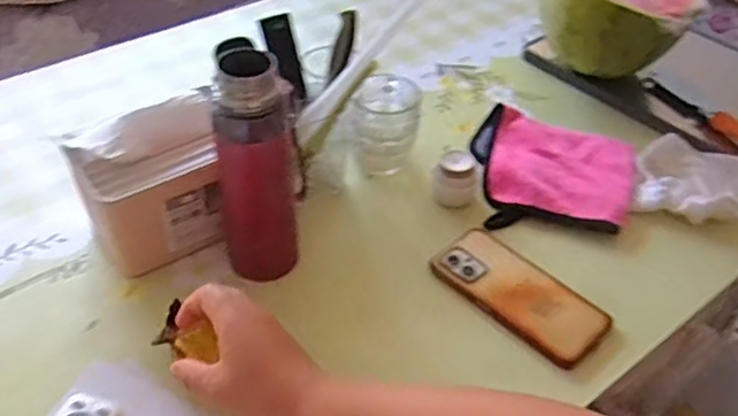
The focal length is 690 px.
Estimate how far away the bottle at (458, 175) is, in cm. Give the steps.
Opposite edges: (455, 150), (455, 208)
Real size across the line of sight: about 6.1 cm
Size in the image = 208 - 150 = 58 px
Depth = focal length * real size / size in the image = 690 * 6.1 / 58 = 72.6 cm
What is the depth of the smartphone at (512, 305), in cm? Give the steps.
Opposite edges: (449, 245), (593, 350)
Real size across the line of sight: about 16.5 cm
Size in the image = sqrt((593 - 449)^2 + (350 - 245)^2) = 178 px
Depth = focal length * real size / size in the image = 690 * 16.5 / 178 = 64.0 cm
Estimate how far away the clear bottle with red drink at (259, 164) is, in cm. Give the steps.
Opposite edges: (244, 45), (267, 281)
Real size across the line of sight: about 20.1 cm
Size in the image = sqrt((267 - 244)^2 + (281 - 45)^2) = 237 px
Depth = focal length * real size / size in the image = 690 * 20.1 / 237 = 58.5 cm
